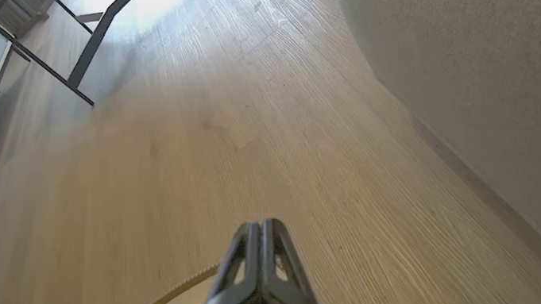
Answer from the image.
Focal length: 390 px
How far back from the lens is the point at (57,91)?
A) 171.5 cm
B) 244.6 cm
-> A)
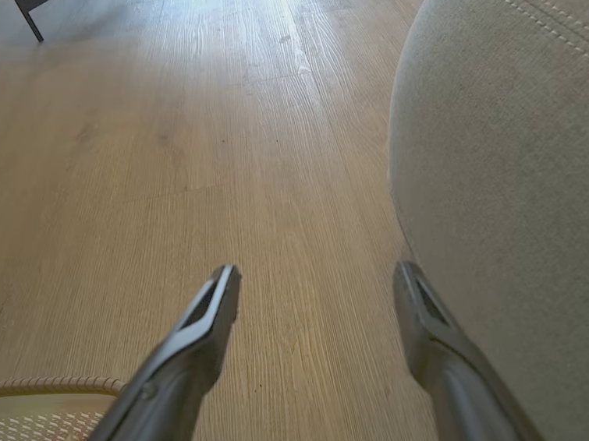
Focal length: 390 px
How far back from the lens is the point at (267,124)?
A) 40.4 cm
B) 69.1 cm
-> B)
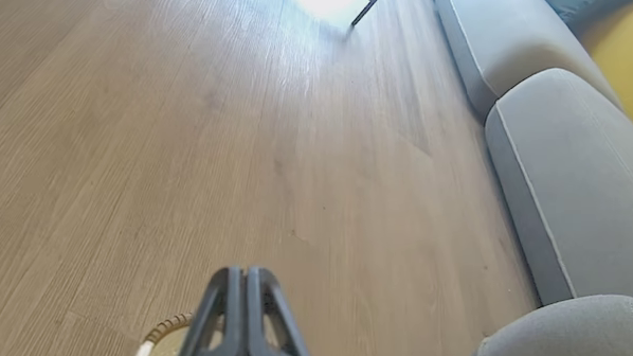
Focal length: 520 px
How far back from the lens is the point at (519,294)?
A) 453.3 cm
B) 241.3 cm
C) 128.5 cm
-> C)
